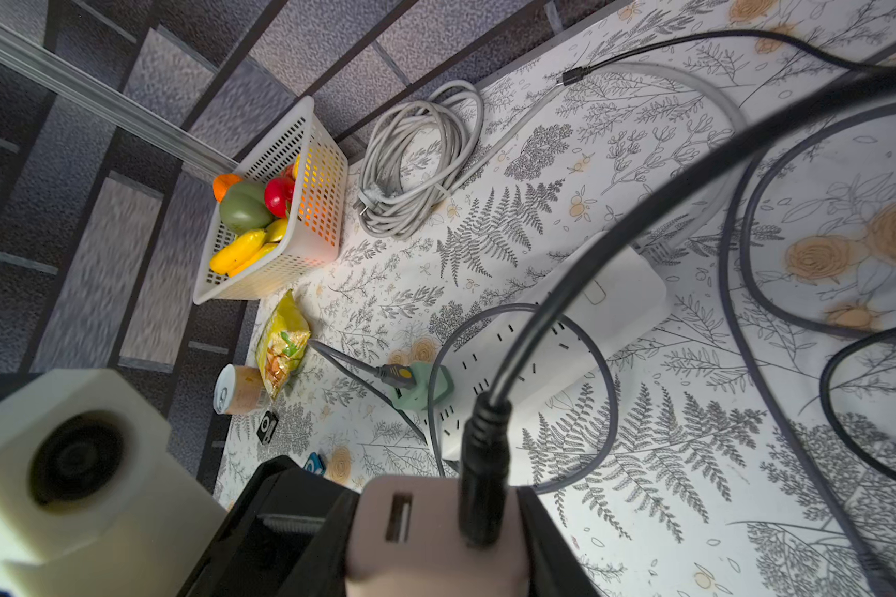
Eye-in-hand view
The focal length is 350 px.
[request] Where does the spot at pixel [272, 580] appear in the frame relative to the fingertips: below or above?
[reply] Below
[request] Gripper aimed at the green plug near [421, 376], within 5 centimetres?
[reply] No
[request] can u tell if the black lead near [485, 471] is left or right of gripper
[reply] right
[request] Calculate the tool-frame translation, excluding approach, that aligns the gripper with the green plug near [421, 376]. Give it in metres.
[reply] 0.010 to the left, then 0.088 down
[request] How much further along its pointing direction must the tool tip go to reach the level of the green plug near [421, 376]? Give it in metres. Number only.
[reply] 0.177
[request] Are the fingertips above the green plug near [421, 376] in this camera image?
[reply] No
